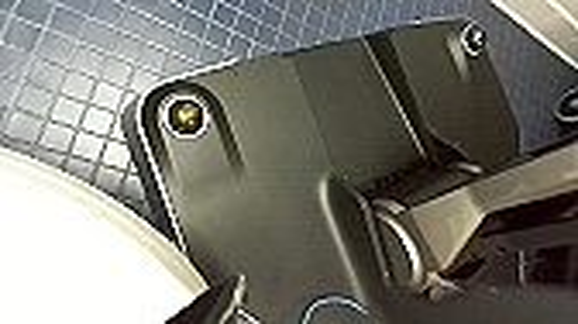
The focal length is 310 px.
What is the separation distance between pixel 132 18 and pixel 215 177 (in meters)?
0.454

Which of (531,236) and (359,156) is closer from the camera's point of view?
(531,236)

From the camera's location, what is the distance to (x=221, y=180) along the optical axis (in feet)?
1.266

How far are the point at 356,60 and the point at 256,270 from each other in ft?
1.273

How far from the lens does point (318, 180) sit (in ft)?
1.400

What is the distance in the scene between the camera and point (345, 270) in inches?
16.45

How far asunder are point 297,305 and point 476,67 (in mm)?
529

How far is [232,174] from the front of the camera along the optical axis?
15.41 inches

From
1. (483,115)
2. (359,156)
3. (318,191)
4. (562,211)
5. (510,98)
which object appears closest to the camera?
(562,211)

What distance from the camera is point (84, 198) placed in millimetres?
216

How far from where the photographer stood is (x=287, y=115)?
430mm

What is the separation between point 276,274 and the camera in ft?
1.275

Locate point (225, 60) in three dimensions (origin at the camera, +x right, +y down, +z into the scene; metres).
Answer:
(-0.131, -0.246, 0.691)

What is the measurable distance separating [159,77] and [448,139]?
22.06 inches

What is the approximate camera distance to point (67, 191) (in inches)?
8.19

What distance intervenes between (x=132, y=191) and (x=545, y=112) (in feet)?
4.605

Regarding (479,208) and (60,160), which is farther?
(60,160)

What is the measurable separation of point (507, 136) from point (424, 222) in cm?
36.7

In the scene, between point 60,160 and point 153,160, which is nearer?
point 153,160

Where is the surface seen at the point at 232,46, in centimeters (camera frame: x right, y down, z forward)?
(-11.6, -27.9, 69.8)

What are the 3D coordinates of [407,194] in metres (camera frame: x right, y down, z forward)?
(0.167, 0.034, 0.413)

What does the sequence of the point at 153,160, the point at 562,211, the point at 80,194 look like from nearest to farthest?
the point at 80,194 → the point at 562,211 → the point at 153,160

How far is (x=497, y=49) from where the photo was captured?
1.043 metres
